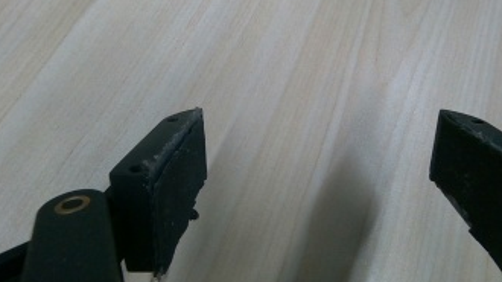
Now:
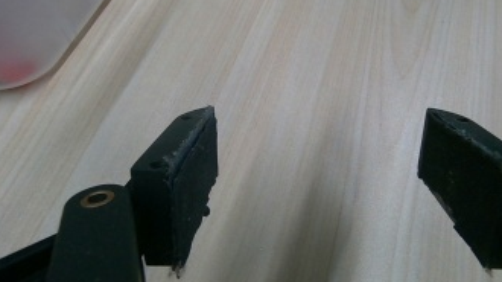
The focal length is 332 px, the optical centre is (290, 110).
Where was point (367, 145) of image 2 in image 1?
[359, 79]
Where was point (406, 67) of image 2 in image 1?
[411, 5]
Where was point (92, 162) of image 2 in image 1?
[62, 63]
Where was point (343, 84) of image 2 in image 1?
[341, 14]
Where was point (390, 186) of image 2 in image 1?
[378, 123]
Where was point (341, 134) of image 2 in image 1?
[333, 65]
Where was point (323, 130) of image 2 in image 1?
[314, 58]
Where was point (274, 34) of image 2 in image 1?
out of view
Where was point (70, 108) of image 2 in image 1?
[42, 5]
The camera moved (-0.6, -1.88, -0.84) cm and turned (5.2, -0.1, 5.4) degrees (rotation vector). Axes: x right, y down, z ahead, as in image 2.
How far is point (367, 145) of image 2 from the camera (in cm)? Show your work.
Same point in image 1: (359, 79)
Lens distortion: small
Without the rotation = (359, 79) rotated by (-5.2, 0.1, -5.4) degrees = (357, 103)
Shift in y = 103 − 145 = -42 px
Pixels from centre = 103 − 110 = -7 px
Depth = (focal length × move down − pixels from centre × move ahead) ÷ shift = (332 × (-1.88) − (-7) × (-0.84)) ÷ (-42) = (-624.16 − 5.88) ÷ (-42) = -630.04 ÷ (-42) = 15.0 cm
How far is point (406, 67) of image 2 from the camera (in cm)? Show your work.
Same point in image 1: (411, 5)
Lens distortion: small
Without the rotation = (411, 5) rotated by (-5.2, 0.1, -5.4) degrees = (400, 27)
Shift in y = 27 − 67 = -40 px
Pixels from centre = 27 − 110 = -83 px
Depth = (focal length × move down − pixels from centre × move ahead) ÷ shift = (332 × (-1.88) − (-83) × (-0.84)) ÷ (-40) = (-624.16 − 69.72) ÷ (-40) = -693.88 ÷ (-40) = 17.3 cm
